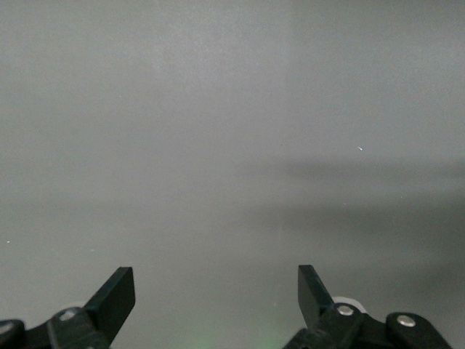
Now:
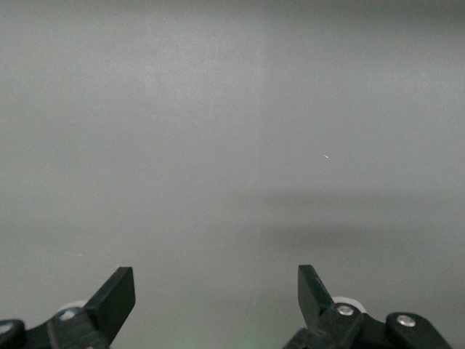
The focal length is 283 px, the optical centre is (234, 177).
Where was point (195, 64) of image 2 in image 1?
[210, 42]
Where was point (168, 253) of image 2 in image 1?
[183, 251]
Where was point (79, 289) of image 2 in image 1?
[93, 284]
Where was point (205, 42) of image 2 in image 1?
[221, 15]
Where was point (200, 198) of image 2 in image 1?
[217, 193]
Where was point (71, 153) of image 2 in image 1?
[77, 145]
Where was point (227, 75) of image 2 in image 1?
[247, 54]
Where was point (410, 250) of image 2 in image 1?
[454, 254]
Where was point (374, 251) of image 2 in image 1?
[410, 254]
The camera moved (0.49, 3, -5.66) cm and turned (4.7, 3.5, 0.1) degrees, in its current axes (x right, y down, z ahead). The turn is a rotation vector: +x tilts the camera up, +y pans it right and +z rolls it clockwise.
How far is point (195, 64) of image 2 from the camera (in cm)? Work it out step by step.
In image 1: (210, 42)
Lens distortion: small
Corrected for the turn = (210, 42) rotated by (-4.7, -3.5, -0.1) degrees = (193, 69)
Parallax in y = 69 − 64 = 5 px, too small to triangulate
Depth by eye ≈ 51.3 cm
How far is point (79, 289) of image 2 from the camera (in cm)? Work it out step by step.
In image 1: (93, 284)
Lens distortion: small
Corrected for the turn = (93, 284) rotated by (-4.7, -3.5, -0.1) degrees = (65, 316)
Parallax in y = 316 − 289 = 27 px
Pixels from centre = 316 − 177 = 139 px
Depth = (focal length × move down − pixels from centre × move ahead) ÷ parallax = (283 × 3 − 139 × (-5.66)) ÷ 27 = (849 − (-786.74)) ÷ 27 = 1635.74 ÷ 27 = 60.6 cm
